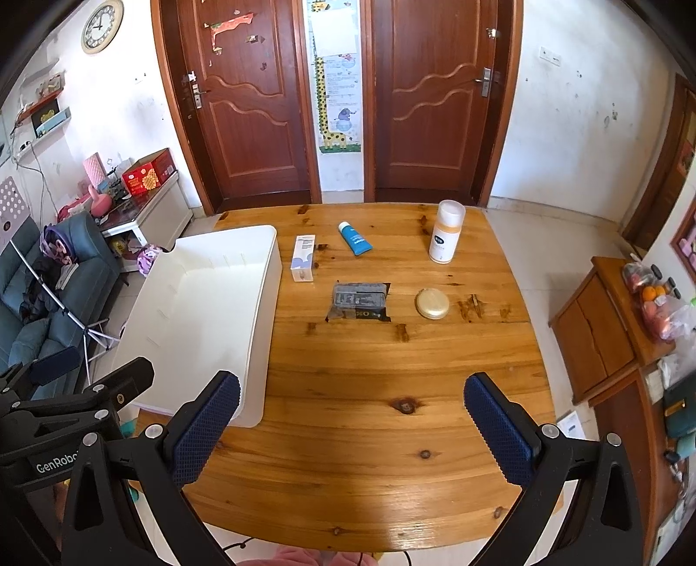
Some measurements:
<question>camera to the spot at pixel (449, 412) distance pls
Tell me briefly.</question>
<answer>Approximately 1.0 ft.</answer>
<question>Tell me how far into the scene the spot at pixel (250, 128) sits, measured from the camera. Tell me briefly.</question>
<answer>About 4.8 ft from the camera.</answer>
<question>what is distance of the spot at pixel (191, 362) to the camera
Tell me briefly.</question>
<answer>Somewhere near 1.2 ft.</answer>
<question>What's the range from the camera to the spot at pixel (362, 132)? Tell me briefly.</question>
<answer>Looks like 4.4 ft.</answer>
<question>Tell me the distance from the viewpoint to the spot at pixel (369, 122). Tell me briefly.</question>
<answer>About 4.2 ft.</answer>
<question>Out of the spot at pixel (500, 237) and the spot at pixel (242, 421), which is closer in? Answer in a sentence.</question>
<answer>It's the spot at pixel (242, 421).</answer>
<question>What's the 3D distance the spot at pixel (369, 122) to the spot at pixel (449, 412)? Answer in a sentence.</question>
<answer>My estimate is 5.0 ft.</answer>
